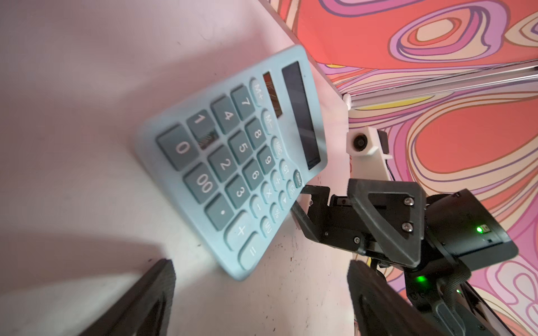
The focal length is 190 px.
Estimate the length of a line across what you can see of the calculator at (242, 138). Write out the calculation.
Actual size ≈ 10.6 cm
Endpoints: (211, 86), (287, 214)
Size in the image = √((287 − 211)² + (214 − 86)²) = 149 px
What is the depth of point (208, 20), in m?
0.125
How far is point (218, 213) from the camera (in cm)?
10.5
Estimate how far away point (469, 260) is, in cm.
19.2
